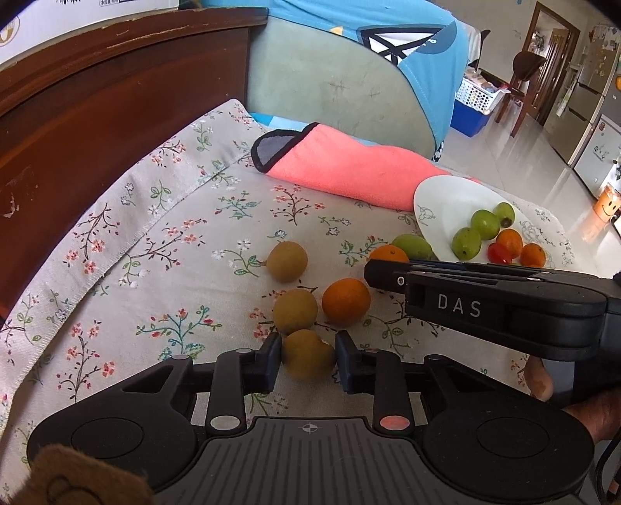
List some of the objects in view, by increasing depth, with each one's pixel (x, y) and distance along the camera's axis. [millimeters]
1. green fruit: [306, 357], 139 mm
2. green fruit: [295, 310], 175 mm
3. orange fruit: [346, 301], 179 mm
4. orange fruit: [389, 252], 199 mm
5. green fruit: [287, 262], 200 mm
6. green fruit: [415, 247], 225 mm
7. green fruit: [466, 243], 231 mm
8. red cherry tomato: [497, 253], 242 mm
9. orange fruit: [532, 255], 242 mm
10. orange fruit: [510, 239], 245 mm
11. green fruit: [487, 224], 255 mm
12. green fruit: [505, 212], 282 mm
13. pink cloth: [327, 159], 284 mm
14. white plate: [444, 205], 291 mm
15. white plastic basket: [474, 96], 1275 mm
16. blue plastic bin: [465, 119], 1417 mm

